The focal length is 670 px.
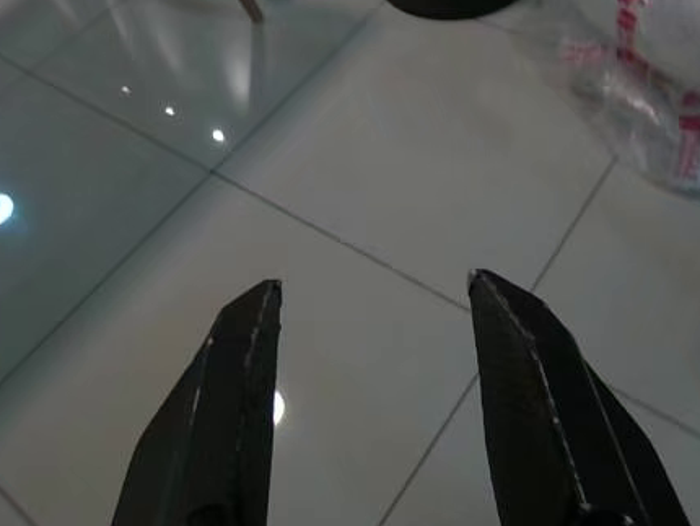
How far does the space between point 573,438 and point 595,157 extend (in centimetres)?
103.2

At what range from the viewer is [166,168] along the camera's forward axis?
3.629 feet

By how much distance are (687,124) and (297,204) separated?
0.573 m

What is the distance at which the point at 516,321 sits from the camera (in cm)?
9.1

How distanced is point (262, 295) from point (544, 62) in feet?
3.837

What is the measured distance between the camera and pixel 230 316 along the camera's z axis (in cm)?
9.8

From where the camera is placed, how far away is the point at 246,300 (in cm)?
10.2

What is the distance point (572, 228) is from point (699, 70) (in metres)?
0.260

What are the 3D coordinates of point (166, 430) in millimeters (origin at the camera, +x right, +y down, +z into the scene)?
(-21, 19, 77)

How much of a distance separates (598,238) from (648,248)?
6.6cm

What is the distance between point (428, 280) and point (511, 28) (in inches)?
22.73

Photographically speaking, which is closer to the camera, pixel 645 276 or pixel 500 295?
pixel 500 295

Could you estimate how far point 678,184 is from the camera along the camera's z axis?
96.9cm

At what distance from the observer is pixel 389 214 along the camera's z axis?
1.002 meters

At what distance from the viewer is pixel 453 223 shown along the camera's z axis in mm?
980

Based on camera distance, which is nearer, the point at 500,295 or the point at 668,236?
the point at 500,295

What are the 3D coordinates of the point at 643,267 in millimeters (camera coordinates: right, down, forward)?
(395, 5, 913)

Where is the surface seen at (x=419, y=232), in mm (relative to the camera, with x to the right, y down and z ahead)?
(101, -47, 979)

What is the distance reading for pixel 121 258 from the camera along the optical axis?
39.67 inches

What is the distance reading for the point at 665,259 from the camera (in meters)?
0.918

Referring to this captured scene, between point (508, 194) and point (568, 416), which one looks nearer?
point (568, 416)

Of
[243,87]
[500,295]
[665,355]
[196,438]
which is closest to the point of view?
[196,438]

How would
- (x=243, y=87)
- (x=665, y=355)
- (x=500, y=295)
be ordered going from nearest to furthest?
(x=500, y=295) → (x=665, y=355) → (x=243, y=87)
